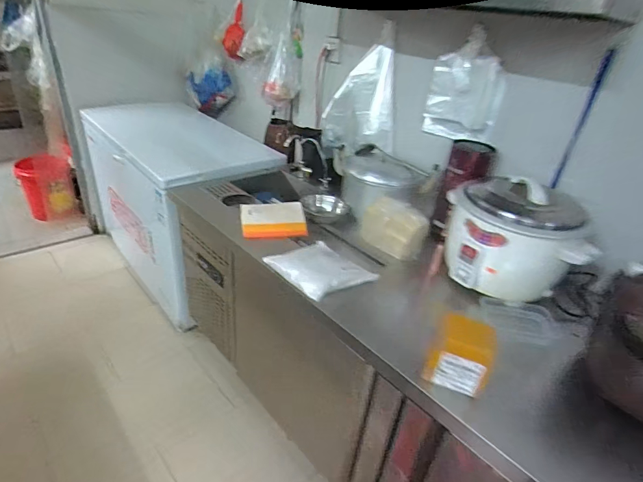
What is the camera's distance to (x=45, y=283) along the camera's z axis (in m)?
2.14

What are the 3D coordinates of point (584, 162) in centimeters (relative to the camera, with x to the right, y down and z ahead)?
(94.9, -28.5, 138.0)

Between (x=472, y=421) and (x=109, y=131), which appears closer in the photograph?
(x=472, y=421)

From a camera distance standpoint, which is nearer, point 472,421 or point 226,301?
point 472,421

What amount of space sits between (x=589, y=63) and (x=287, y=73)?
4.183ft

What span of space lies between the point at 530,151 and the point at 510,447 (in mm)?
903

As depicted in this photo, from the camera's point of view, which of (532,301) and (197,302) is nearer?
(532,301)

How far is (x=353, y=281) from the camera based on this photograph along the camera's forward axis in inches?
39.40

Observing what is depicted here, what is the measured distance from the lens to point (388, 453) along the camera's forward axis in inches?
38.03

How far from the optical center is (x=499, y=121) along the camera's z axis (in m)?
1.28

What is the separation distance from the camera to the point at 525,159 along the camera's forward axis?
119.3cm

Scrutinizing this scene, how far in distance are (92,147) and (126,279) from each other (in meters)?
0.90

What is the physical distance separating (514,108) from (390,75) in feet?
1.56

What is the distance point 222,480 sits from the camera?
1349 mm

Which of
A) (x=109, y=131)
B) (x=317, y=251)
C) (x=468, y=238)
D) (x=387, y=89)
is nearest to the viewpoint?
(x=468, y=238)

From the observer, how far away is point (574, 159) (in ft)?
4.70

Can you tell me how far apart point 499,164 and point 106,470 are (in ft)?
5.72

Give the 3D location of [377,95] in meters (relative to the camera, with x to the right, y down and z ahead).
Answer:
(0.218, -0.572, 1.498)

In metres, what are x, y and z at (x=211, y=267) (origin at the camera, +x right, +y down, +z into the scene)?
(-0.420, 0.100, 1.456)

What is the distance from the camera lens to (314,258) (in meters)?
1.09

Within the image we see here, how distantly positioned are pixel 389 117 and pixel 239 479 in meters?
1.46

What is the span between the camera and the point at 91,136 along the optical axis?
2378 millimetres

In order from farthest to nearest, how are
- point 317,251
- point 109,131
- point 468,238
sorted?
1. point 109,131
2. point 317,251
3. point 468,238
